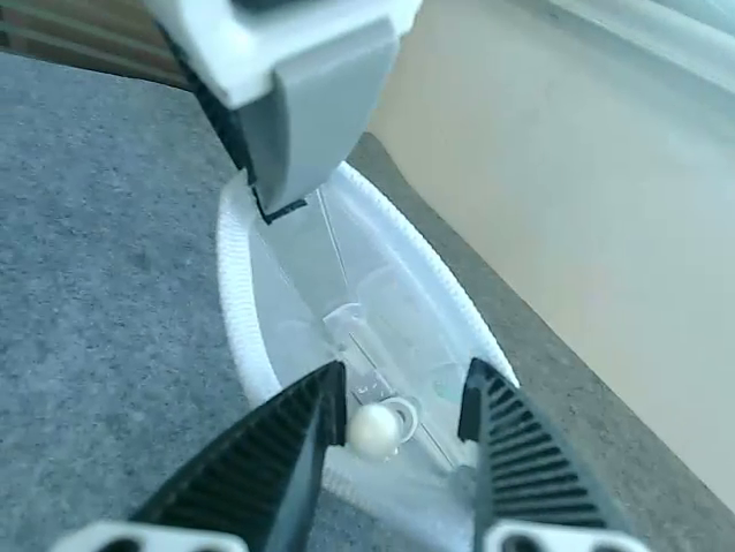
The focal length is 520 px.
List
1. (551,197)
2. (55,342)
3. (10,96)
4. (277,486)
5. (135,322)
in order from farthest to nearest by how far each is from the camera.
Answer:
(551,197), (10,96), (135,322), (55,342), (277,486)

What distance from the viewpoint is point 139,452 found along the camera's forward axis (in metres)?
0.23

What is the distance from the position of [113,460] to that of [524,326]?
35.5 centimetres

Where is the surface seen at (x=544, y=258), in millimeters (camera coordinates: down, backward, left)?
(-17, -498, -171)

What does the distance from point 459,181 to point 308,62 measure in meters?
0.51

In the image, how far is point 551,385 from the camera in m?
0.42

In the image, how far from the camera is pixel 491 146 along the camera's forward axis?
21.22 inches

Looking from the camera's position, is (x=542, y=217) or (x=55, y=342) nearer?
(x=55, y=342)

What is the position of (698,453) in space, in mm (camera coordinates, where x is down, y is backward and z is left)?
(139, -401, -260)

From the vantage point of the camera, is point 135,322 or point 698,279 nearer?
point 135,322

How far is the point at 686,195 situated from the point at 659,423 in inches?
7.32

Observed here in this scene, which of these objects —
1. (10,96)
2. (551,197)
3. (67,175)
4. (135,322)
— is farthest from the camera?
(551,197)

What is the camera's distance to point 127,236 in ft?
1.11

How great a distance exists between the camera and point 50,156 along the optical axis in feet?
1.21

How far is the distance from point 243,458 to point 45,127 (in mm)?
397

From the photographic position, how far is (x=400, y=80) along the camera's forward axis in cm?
63.5

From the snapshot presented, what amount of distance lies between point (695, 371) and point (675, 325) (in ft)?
0.12

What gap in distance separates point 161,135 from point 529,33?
353 millimetres

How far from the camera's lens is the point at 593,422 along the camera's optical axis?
1.317ft

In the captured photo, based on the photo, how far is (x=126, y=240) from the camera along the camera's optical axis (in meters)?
0.34

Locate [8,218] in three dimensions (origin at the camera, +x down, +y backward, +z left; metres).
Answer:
(-0.033, -0.307, 0.208)

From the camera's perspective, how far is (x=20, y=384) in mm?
233

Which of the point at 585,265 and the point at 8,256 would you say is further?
the point at 585,265
